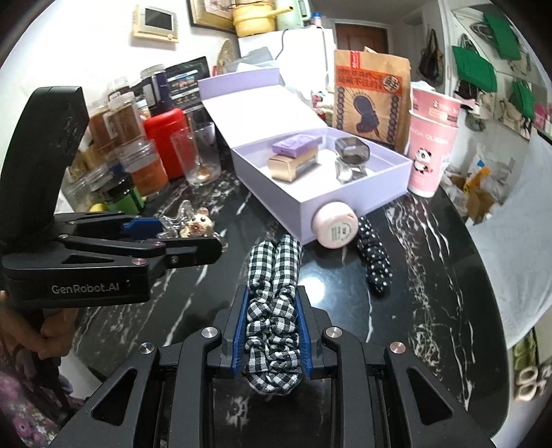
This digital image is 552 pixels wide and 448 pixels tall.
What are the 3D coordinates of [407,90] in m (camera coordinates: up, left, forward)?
(0.257, -0.241, 0.254)

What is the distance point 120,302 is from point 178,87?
54.4cm

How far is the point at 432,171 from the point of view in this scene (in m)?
0.250

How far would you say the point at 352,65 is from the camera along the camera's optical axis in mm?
287

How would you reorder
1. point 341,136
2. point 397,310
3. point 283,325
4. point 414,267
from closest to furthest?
point 283,325
point 397,310
point 414,267
point 341,136

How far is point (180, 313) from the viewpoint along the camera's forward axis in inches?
7.63

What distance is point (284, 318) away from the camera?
0.310 ft

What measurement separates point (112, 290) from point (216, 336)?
0.157ft

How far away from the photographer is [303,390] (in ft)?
0.430

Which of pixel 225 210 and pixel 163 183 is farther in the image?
pixel 163 183

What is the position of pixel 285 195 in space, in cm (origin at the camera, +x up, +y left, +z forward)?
(4.4, -1.4, 23.2)

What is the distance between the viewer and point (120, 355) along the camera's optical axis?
0.507 feet

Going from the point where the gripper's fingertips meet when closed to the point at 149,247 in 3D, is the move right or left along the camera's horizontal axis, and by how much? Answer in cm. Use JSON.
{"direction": "left", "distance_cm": 6.4}

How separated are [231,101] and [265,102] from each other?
8.2 cm

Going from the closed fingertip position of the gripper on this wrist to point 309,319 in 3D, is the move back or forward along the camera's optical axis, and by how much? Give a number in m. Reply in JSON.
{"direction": "back", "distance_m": 0.044}

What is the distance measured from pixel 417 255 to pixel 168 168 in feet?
1.568

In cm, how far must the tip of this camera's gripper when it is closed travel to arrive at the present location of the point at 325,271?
10.1

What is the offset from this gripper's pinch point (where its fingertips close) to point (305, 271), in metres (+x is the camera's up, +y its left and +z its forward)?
(-0.001, -0.034, 0.088)

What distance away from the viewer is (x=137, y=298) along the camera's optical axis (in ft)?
0.250

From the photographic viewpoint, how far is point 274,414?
0.118 metres

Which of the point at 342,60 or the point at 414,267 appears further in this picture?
the point at 342,60

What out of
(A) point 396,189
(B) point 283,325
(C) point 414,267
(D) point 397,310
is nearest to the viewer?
(B) point 283,325

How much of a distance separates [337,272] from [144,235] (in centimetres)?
18.6

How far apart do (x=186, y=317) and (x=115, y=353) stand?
10.0 centimetres

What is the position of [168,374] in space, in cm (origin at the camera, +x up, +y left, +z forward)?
(-5.3, 4.0, 6.1)

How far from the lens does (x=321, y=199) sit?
0.217m

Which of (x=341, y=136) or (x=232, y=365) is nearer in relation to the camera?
(x=232, y=365)
